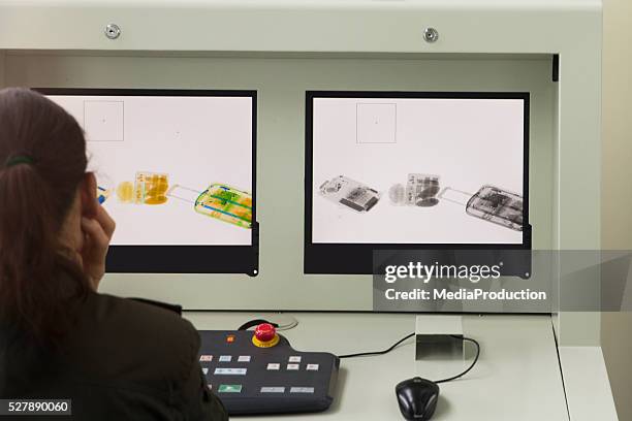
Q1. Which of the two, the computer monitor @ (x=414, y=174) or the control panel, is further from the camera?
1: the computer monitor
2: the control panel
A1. 1

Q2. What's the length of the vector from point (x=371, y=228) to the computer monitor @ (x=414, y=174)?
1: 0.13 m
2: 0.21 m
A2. 1

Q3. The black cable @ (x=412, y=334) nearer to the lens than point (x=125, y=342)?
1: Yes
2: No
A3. 2

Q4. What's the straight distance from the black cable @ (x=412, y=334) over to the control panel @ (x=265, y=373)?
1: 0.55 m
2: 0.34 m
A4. 2

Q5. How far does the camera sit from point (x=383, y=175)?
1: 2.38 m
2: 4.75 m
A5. 1

